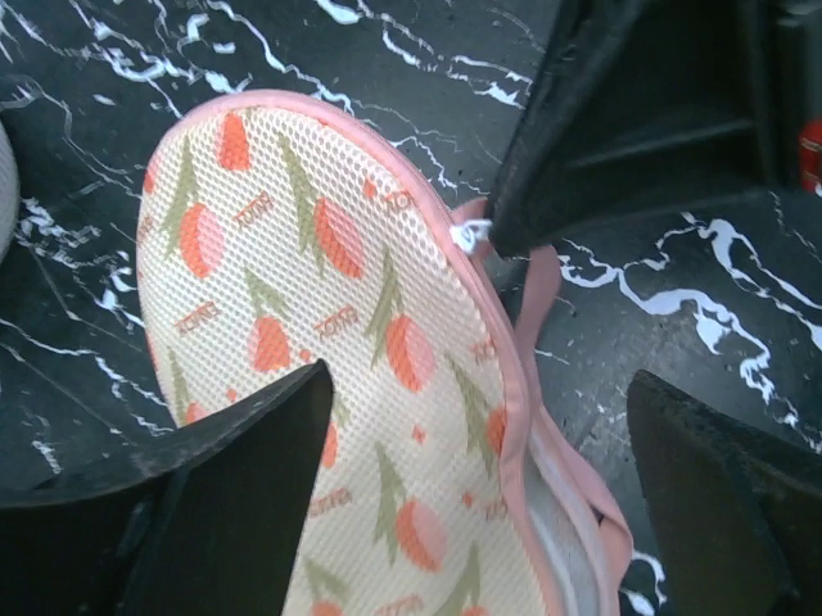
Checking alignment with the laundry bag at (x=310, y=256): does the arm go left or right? Left.
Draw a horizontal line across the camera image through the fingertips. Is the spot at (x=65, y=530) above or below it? Below.
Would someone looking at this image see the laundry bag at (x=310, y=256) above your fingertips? Yes.
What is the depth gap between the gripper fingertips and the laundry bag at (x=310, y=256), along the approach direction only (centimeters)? Around 6.4 cm.
